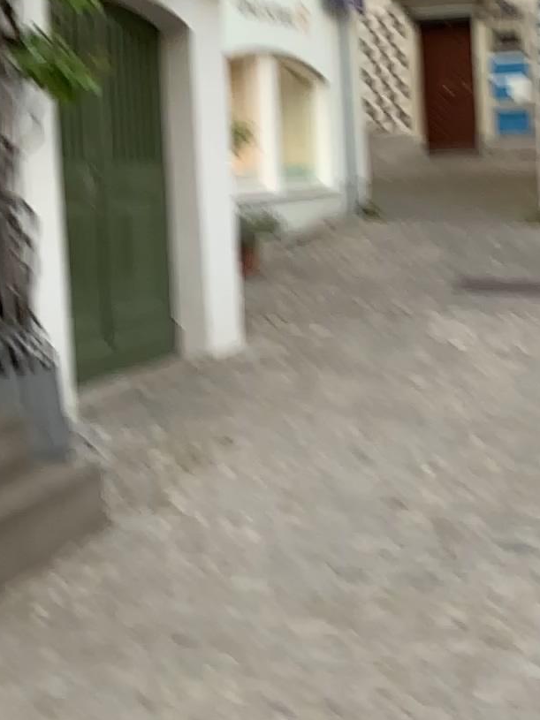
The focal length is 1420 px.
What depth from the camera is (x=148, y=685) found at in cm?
365

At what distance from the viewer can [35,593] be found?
4.26 meters

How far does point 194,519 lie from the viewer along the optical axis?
4.94 m

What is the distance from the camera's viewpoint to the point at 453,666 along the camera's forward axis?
147 inches

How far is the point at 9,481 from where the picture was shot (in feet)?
15.2
